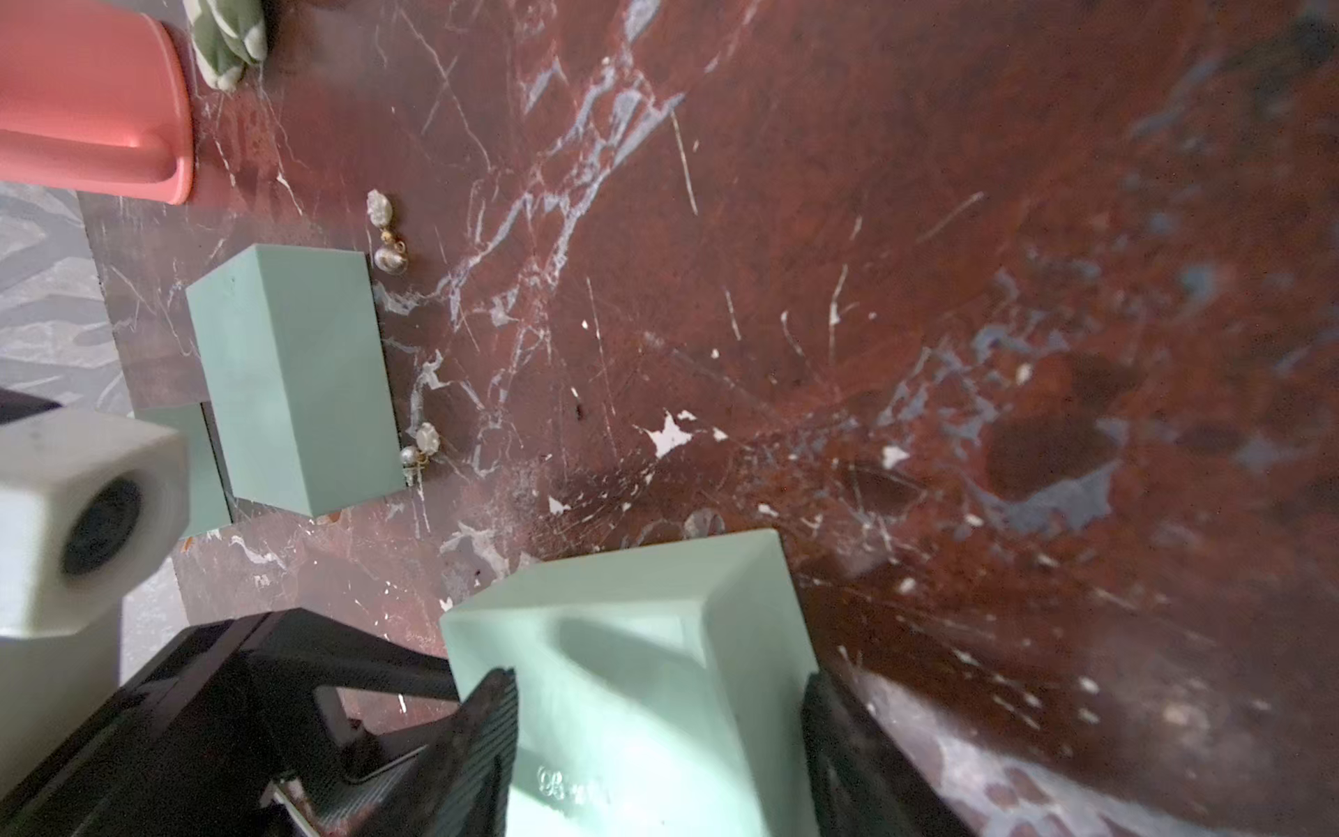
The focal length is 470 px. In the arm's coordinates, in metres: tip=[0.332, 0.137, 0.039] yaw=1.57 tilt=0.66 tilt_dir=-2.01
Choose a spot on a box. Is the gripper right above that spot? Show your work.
Box: pixel (636, 653)
Spot straight below the gripper: (657, 689)
Gap right in the image ≈ -0.002 m
Gap up in the image ≈ 0.010 m
Image right, in the arm's axes = (cos(yaw), sin(yaw)) = (cos(1.57), sin(1.57)) = (0.001, 1.000)
Image up, in the arm's axes = (-sin(yaw), cos(yaw)) = (-1.000, 0.001)
Move = gap right * image right + gap up * image up = -0.002 * (0.001, 1.000) + 0.010 * (-1.000, 0.001) = (-0.010, -0.002) m
Goal = tip + move = (0.332, 0.137) + (-0.010, -0.002) = (0.322, 0.135) m
Distance to move = sqrt((-0.010)^2 + (-0.002)^2) = 0.010 m
Lined up (within 0.02 m)? 0.010 < 0.02, so yes
